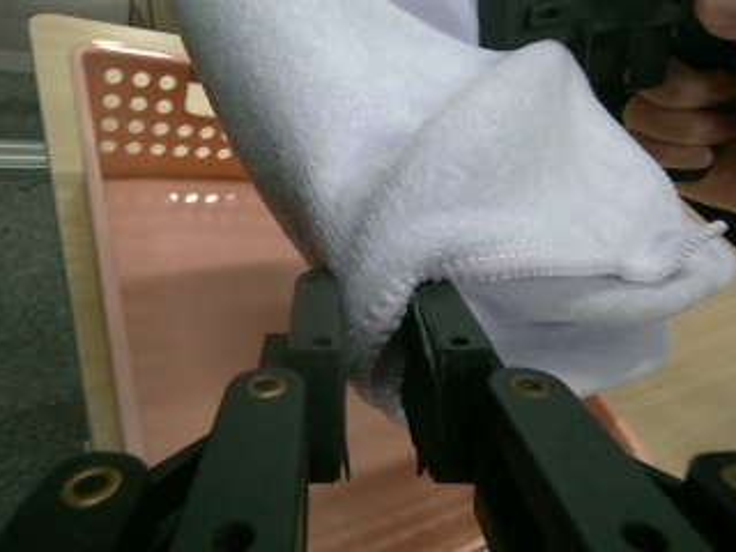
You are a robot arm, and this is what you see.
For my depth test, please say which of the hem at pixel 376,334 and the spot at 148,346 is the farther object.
the spot at 148,346
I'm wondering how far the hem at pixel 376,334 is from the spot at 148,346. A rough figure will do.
approx. 20 centimetres
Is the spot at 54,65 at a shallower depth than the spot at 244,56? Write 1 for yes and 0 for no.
0
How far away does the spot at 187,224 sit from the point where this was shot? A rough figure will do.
approx. 32 centimetres
